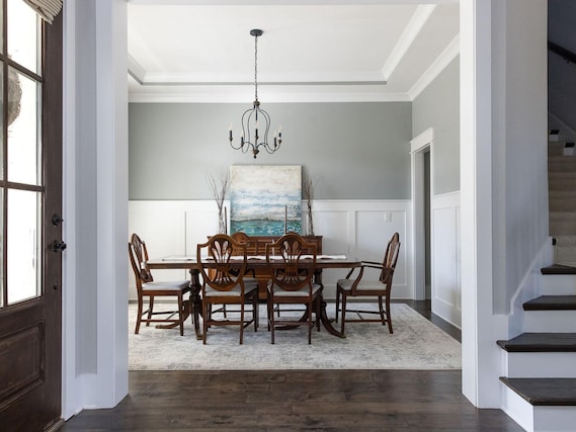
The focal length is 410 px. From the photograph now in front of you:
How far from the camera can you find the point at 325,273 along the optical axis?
238 inches

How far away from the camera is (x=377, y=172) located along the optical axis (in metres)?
6.08

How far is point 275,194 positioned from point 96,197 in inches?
146

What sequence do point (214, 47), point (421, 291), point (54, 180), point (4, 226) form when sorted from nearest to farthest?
point (4, 226) < point (54, 180) < point (214, 47) < point (421, 291)

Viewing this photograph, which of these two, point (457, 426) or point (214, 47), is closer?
point (457, 426)

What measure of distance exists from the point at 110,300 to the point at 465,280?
2.13m

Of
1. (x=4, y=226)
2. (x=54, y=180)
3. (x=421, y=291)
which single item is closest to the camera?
(x=4, y=226)

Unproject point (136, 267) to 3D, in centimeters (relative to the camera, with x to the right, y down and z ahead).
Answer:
(-146, 50, 394)

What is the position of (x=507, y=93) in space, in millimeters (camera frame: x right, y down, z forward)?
(1305, -727, 2424)

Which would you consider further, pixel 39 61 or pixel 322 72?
pixel 322 72

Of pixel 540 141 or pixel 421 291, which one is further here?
pixel 421 291

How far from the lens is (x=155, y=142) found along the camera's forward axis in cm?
609

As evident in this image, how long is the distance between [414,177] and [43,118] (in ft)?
16.1

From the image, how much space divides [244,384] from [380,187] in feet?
13.3

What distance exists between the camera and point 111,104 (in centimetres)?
242

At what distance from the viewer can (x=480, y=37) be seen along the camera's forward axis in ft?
7.91

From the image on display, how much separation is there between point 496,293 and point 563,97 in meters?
2.91

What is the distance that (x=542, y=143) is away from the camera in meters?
2.46

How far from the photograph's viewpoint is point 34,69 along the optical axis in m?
2.07

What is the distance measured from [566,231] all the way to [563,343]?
1.32 meters

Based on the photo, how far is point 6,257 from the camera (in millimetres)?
1844

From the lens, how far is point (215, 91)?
234 inches

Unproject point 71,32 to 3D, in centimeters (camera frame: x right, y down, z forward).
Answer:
(-123, -104, 232)
